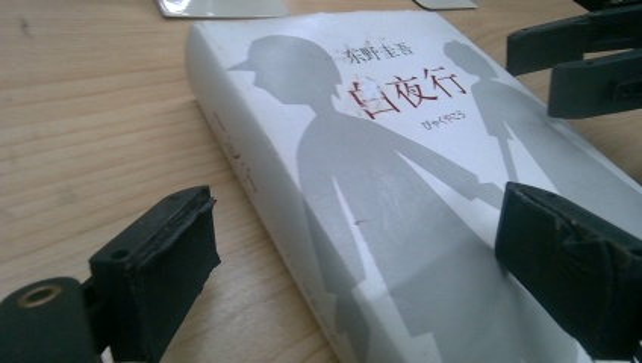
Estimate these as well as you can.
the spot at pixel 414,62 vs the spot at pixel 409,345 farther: spot at pixel 414,62
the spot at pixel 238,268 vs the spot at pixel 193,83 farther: spot at pixel 193,83
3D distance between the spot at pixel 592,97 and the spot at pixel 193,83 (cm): 16.2
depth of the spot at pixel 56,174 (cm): 11.6
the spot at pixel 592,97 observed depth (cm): 13.0
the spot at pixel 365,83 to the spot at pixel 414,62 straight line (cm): 3.5
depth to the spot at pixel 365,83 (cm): 13.3
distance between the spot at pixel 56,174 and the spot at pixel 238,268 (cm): 7.3
